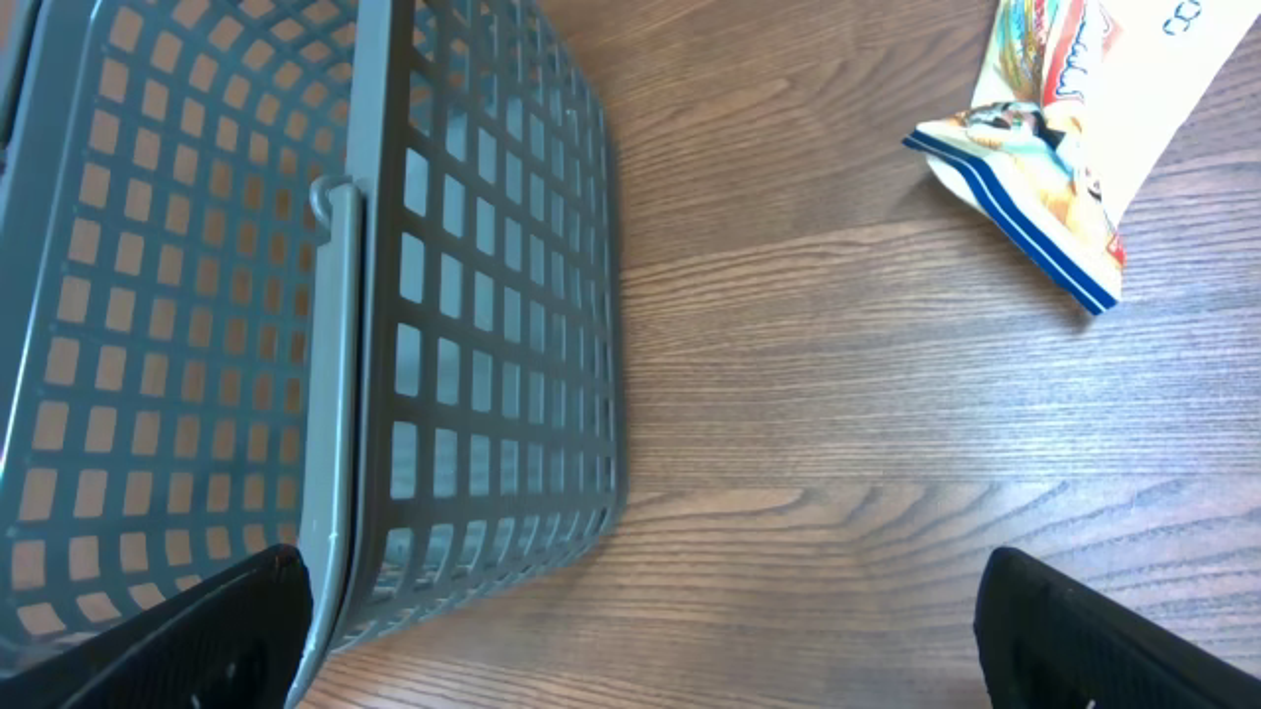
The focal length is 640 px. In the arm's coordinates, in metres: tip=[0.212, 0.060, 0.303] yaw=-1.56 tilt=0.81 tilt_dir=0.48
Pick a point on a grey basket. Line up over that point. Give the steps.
Grey basket: at (339, 394)
Where the gripper would land: (863, 534)
Error right in the image ≈ -0.113 m
Error up in the image ≈ 0.043 m
Image right, in the arm's axes = (cos(yaw), sin(yaw)) = (cos(-1.56), sin(-1.56)) = (0.011, -1.000)
Image up, in the arm's axes = (-sin(yaw), cos(yaw)) = (1.000, 0.011)
Move = error right * image right + error up * image up = -0.113 * (0.011, -1.000) + 0.043 * (1.000, 0.011) = (0.042, 0.113) m
Goal = tip + move = (0.212, 0.060) + (0.042, 0.113) = (0.254, 0.173) m
Distance to move = sqrt(0.042^2 + 0.113^2) = 0.121 m
Already lined up (within 0.02 m)? 0.121 >= 0.02, so no
